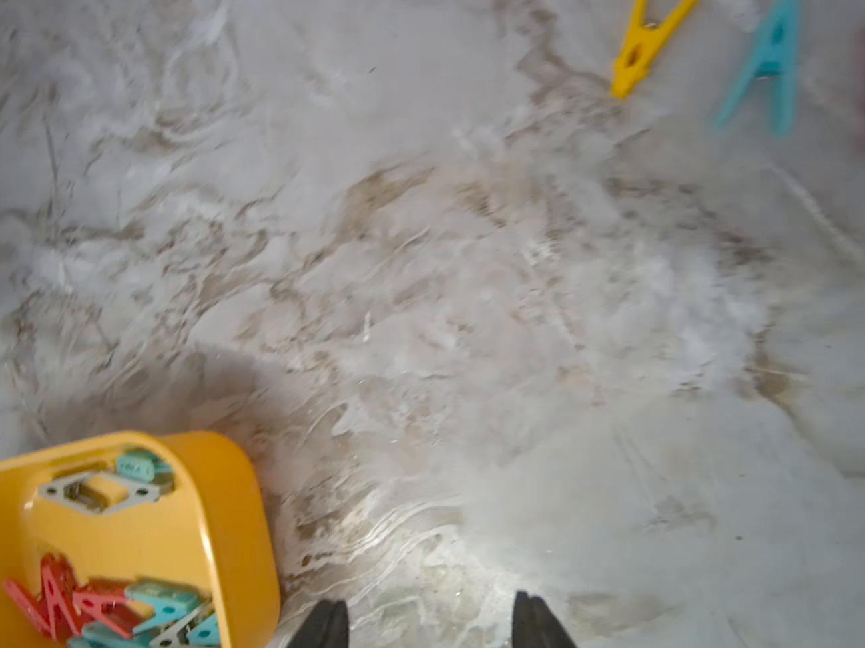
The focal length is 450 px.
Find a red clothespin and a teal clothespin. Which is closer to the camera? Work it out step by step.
Red clothespin: at (101, 599), depth ≈ 32.2 cm
Teal clothespin: at (771, 59), depth ≈ 20.4 cm
Compare the depths: 20.4 < 32.2
Closer to the camera: teal clothespin
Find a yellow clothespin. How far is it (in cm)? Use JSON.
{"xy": [642, 42], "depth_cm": 21.8}
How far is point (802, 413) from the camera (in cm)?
21.8
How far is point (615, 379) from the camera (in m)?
0.240
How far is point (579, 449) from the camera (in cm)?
24.6
